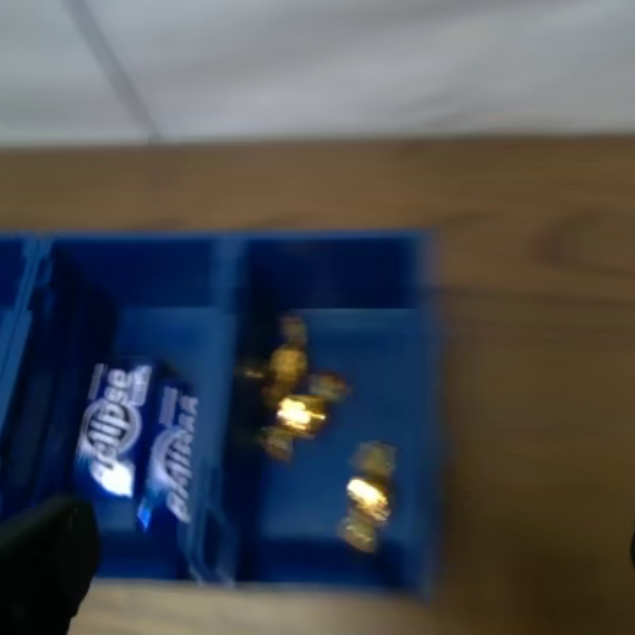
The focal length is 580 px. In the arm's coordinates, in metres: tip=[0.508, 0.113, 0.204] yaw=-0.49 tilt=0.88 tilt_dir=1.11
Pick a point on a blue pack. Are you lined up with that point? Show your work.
Blue pack: at (164, 505)
Where the gripper would land if lowered straight down: (388, 536)
Gap right in the picture ≈ -0.109 m
Gap up in the picture ≈ 0.011 m
Picture right, in the arm's axes = (cos(yaw), sin(yaw)) = (cos(-0.49), sin(-0.49)) = (0.882, -0.471)
Picture up, in the arm's axes = (-sin(yaw), cos(yaw)) = (0.471, 0.882)
Move = gap right × picture right + gap up × picture up = -0.109 × (0.882, -0.471) + 0.011 × (0.471, 0.882) = (-0.091, 0.061) m
New position = tip + move = (0.508, 0.113) + (-0.091, 0.061) = (0.417, 0.174) m
Length of the move = √((-0.091)² + 0.061²) = 0.110 m
Lined up (within 0.02 m)? 0.110 ≥ 0.02, so no
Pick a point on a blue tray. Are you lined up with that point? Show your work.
Blue tray: at (27, 307)
Where the gripper would land if lowered straight down: (388, 536)
Gap right in the picture ≈ -0.166 m
Gap up in the picture ≈ 0.092 m
Picture right, in the arm's axes = (cos(yaw), sin(yaw)) = (cos(-0.49), sin(-0.49)) = (0.882, -0.471)
Picture up, in the arm's axes = (-sin(yaw), cos(yaw)) = (0.471, 0.882)
Move = gap right × picture right + gap up × picture up = -0.166 × (0.882, -0.471) + 0.092 × (0.471, 0.882) = (-0.103, 0.159) m
New position = tip + move = (0.508, 0.113) + (-0.103, 0.159) = (0.405, 0.272) m
Length of the move = √((-0.103)² + 0.159²) = 0.189 m
Lined up (within 0.02 m)? 0.189 ≥ 0.02, so no
